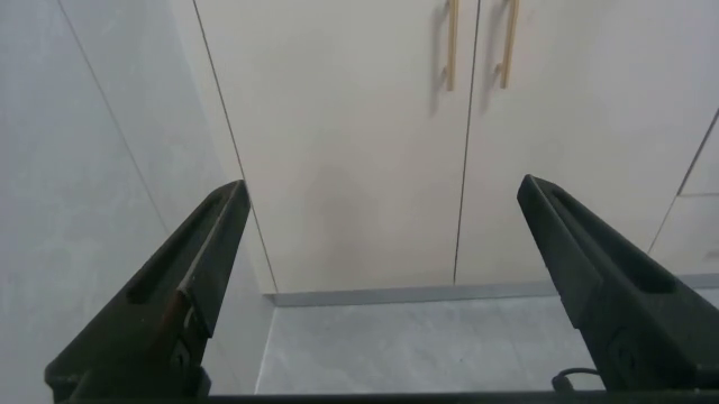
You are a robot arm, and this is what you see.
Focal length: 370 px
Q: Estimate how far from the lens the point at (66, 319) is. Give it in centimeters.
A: ~33 cm
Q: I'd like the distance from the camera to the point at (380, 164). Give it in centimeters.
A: ~65 cm
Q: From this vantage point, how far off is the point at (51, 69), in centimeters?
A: ~33 cm
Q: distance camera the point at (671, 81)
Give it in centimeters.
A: ~58 cm
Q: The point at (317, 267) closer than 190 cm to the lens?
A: Yes
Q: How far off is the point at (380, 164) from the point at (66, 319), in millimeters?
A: ~483 mm
